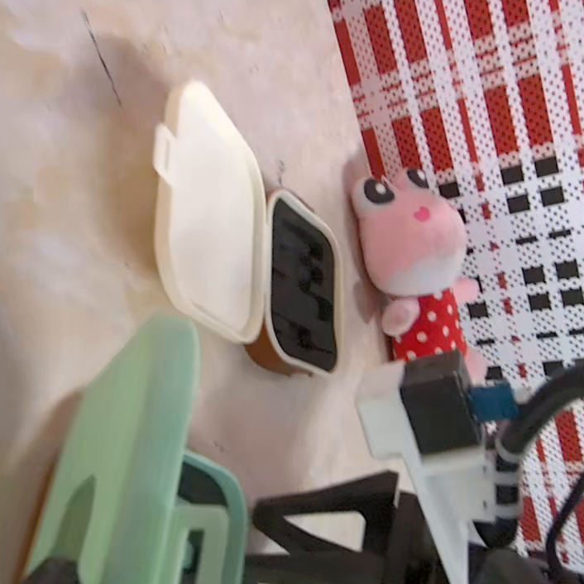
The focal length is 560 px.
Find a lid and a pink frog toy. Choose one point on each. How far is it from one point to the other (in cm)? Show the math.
Lid: at (213, 189), depth ≈ 27.1 cm
Pink frog toy: at (412, 227), depth ≈ 47.6 cm
Offset in the image plane ≈ 14.6 cm
Depth offset = 47.6 - 27.1 = 20.5 cm
Total distance = √(offset in the image plane² + depth offset²) = √(14.6² + 20.5²) = 25.2 cm
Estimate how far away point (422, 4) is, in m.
0.577
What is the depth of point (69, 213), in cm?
22.8
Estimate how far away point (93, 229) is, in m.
0.238
